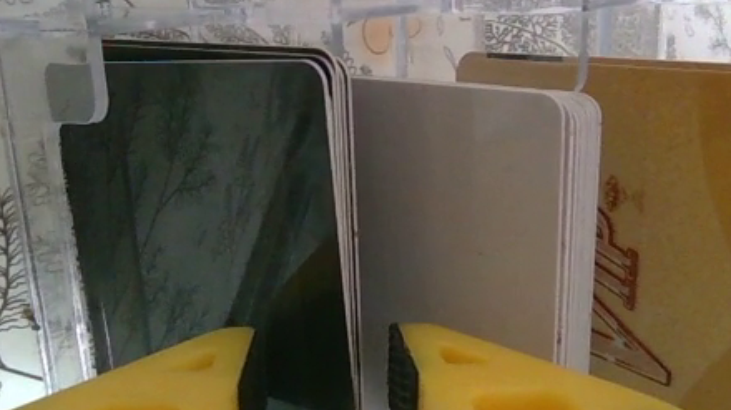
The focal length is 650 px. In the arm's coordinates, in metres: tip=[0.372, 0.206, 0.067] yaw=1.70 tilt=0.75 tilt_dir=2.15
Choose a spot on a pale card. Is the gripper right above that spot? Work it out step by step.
Pale card: pixel (457, 211)
Where the gripper would land: (328, 356)
Offset right in the image ≈ 0.016 m
Offset up in the image ≈ 0.020 m
Image right, in the arm's axes = (cos(yaw), sin(yaw)) = (cos(1.70), sin(1.70)) = (-0.129, 0.992)
Image up, in the arm's axes = (-sin(yaw), cos(yaw)) = (-0.992, -0.129)
Move = offset right * image right + offset up * image up = 0.016 * (-0.129, 0.992) + 0.020 * (-0.992, -0.129) = (-0.022, 0.013) m
Goal = tip + move = (0.372, 0.206) + (-0.022, 0.013) = (0.350, 0.219) m
Distance to move = sqrt((-0.022)^2 + 0.013^2) = 0.026 m
Lined up (within 0.02 m)? 0.026 >= 0.02, so no
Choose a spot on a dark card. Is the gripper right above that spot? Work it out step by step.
Dark card: pixel (201, 211)
Where the gripper would land: (328, 356)
Offset right in the image ≈ -0.011 m
Offset up in the image ≈ 0.021 m
Image right, in the arm's axes = (cos(yaw), sin(yaw)) = (cos(1.70), sin(1.70)) = (-0.129, 0.992)
Image up, in the arm's axes = (-sin(yaw), cos(yaw)) = (-0.992, -0.129)
Move = offset right * image right + offset up * image up = -0.011 * (-0.129, 0.992) + 0.021 * (-0.992, -0.129) = (-0.019, -0.014) m
Goal = tip + move = (0.372, 0.206) + (-0.019, -0.014) = (0.353, 0.192) m
Distance to move = sqrt((-0.019)^2 + (-0.014)^2) = 0.024 m
Lined up (within 0.02 m)? 0.024 >= 0.02, so no
